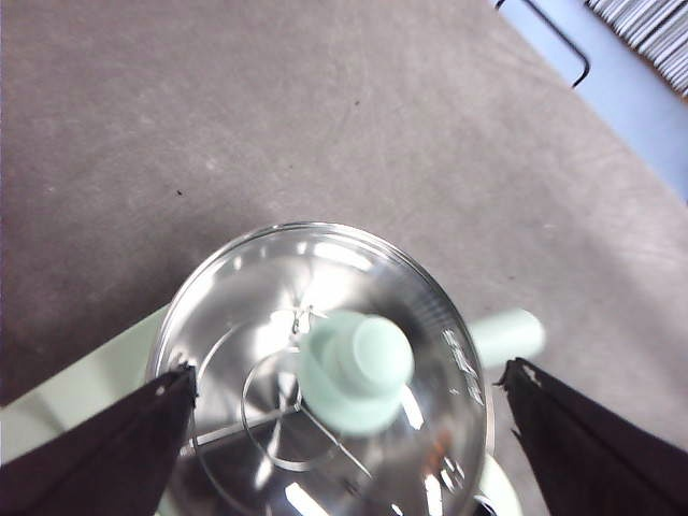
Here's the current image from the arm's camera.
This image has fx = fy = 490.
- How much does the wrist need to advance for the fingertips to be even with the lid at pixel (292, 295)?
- Close to 11.7 cm.
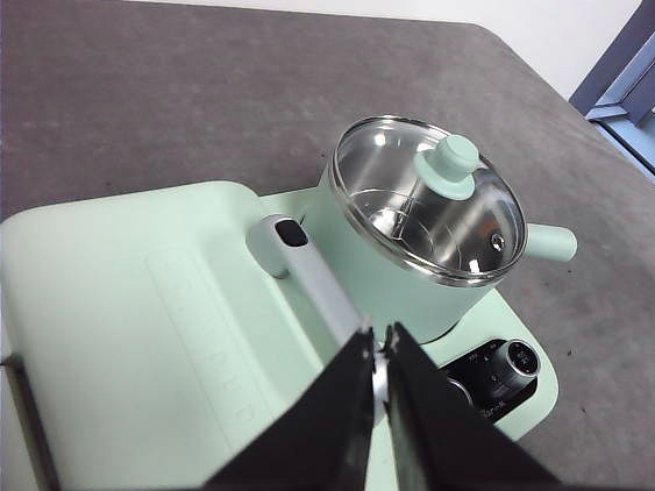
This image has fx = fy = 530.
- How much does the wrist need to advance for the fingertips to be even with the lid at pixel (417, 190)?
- Close to 25.9 cm.
